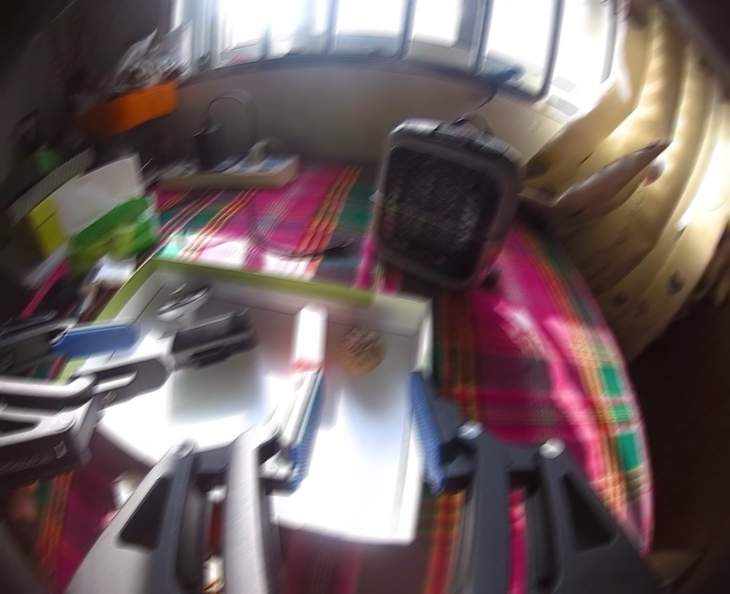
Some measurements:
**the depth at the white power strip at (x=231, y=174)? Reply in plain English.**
The distance between the lens and the white power strip at (x=231, y=174) is 36.6cm.

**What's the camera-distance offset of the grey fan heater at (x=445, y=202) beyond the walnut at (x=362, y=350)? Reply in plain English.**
With the walnut at (x=362, y=350) set to zero depth, the grey fan heater at (x=445, y=202) sits at 2.8cm.

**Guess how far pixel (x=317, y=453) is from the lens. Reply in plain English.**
The estimated depth of pixel (x=317, y=453) from the camera is 14.3cm.

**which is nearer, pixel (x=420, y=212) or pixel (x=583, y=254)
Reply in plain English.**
Checking pixel (x=420, y=212) against pixel (x=583, y=254), the one with less depth is pixel (x=420, y=212).

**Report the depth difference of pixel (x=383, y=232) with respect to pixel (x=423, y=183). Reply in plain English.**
Along the optical axis, pixel (x=383, y=232) is offset behind pixel (x=423, y=183) by 4.5cm.

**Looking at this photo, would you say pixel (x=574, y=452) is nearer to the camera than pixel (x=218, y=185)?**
yes

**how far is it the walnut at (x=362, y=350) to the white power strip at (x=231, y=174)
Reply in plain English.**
From the walnut at (x=362, y=350) to the white power strip at (x=231, y=174) it is 36.5cm.

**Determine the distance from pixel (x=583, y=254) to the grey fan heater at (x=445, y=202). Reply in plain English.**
The vector from pixel (x=583, y=254) to the grey fan heater at (x=445, y=202) has a length of 53.8cm.

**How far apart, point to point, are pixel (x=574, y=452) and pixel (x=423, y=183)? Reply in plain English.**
Measured in 3D, the distance from pixel (x=574, y=452) to pixel (x=423, y=183) is 23.7cm.

